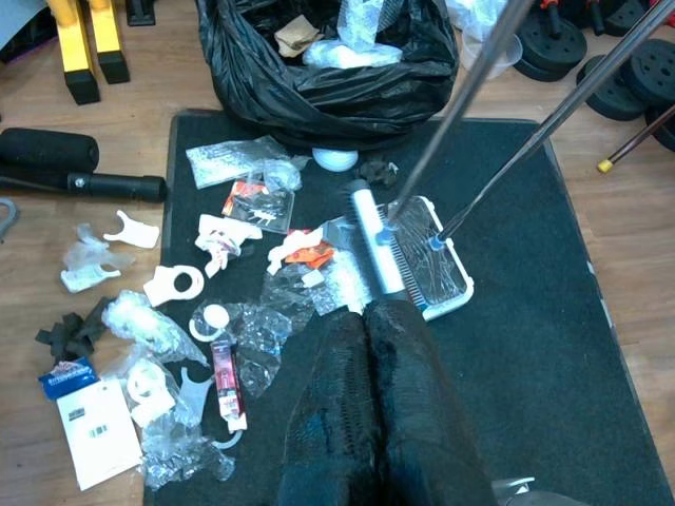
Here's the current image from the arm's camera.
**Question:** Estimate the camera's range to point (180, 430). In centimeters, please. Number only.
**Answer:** 64

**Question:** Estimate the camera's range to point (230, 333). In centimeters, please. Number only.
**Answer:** 72

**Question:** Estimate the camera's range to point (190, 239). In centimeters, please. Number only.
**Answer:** 78

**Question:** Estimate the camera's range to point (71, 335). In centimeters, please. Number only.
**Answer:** 66

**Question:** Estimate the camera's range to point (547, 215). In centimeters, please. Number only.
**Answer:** 92

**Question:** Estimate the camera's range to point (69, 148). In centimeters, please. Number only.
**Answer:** 61

